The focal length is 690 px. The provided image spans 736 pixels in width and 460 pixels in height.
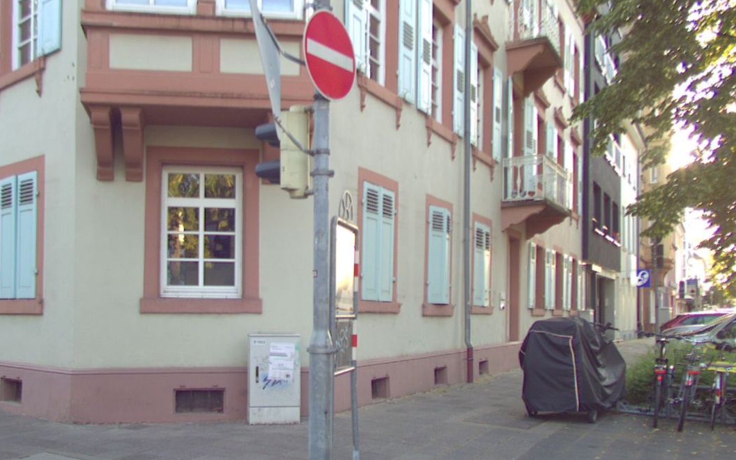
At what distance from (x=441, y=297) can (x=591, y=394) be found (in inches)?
147

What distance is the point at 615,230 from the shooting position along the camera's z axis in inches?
1264

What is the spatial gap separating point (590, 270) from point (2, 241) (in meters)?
21.5

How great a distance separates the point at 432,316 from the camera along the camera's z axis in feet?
38.9

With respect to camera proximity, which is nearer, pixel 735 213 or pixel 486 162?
pixel 486 162

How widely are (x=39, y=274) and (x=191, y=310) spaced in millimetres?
2086

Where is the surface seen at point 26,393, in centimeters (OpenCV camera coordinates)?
(-433, 201, 816)

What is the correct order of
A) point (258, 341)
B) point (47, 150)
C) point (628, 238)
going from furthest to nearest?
point (628, 238) > point (47, 150) > point (258, 341)

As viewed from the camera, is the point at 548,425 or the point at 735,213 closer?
the point at 548,425

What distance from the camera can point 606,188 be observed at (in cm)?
2886

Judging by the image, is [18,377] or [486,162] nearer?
[18,377]

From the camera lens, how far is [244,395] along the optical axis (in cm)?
807

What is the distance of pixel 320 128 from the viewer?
15.8ft

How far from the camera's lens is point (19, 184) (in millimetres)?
8671

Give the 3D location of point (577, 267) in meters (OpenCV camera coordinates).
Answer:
(6.76, 1.27, 24.12)

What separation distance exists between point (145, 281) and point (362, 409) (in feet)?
10.7

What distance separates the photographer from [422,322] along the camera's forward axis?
11440 mm

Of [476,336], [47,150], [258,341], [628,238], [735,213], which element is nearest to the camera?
[258,341]

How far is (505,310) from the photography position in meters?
16.0

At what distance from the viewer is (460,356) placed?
12905 millimetres

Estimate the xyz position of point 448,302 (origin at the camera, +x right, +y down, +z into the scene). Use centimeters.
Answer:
(136, 122, 1227)

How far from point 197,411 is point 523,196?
9.79 metres

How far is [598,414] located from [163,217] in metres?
5.83
